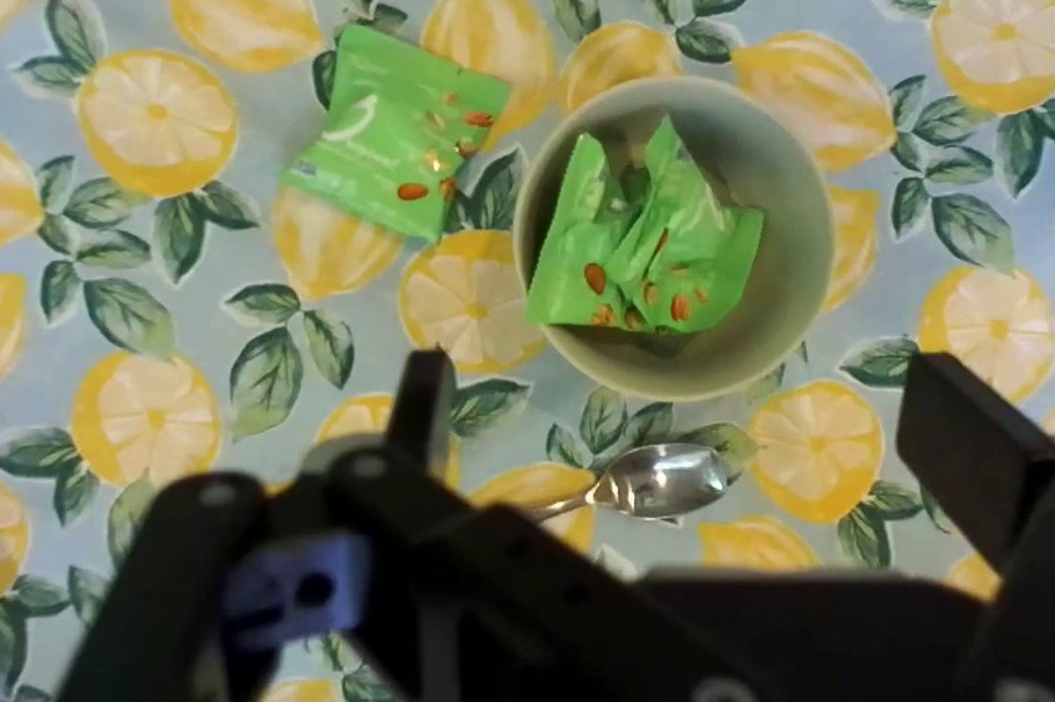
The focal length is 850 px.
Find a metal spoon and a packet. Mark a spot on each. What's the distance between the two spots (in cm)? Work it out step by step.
Metal spoon: pixel (663, 480), depth ≈ 43.1 cm
Packet: pixel (416, 107), depth ≈ 42.0 cm
Offset across the image ≈ 22.5 cm
Depth offset = 43.1 - 42.0 = 1.1 cm
Straight-line distance = sqrt(offset across the image^2 + depth offset^2) = sqrt(22.5^2 + 1.1^2) = 22.5 cm
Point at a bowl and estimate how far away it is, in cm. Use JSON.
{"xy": [669, 367], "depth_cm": 40.6}
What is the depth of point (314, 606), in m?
0.115
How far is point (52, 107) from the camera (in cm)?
42.8
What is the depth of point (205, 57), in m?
0.430
